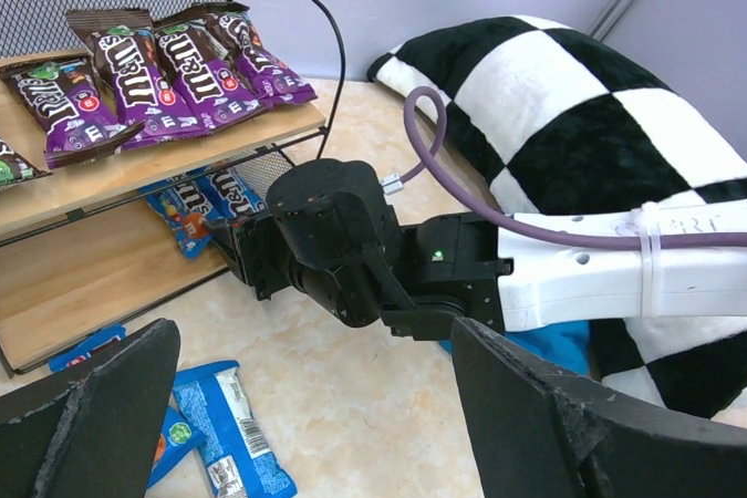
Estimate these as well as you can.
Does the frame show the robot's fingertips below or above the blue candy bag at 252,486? Above
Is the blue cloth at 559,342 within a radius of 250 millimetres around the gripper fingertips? No
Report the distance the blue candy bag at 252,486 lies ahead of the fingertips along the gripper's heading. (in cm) 2.5
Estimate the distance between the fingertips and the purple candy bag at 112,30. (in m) 0.321
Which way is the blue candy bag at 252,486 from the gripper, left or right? left
